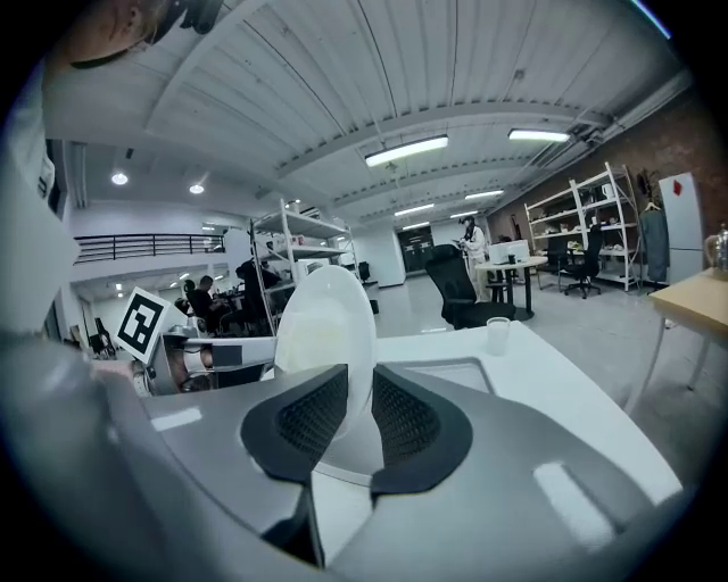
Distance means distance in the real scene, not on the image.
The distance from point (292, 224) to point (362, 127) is 1.5m.
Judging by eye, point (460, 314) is 1.2m from the camera.
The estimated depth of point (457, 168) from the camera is 2.8m.
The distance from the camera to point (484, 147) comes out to 2.1m.
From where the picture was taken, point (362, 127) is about 1.6m away.
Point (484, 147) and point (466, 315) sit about 3.0m from each other.
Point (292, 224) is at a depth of 2.0m.
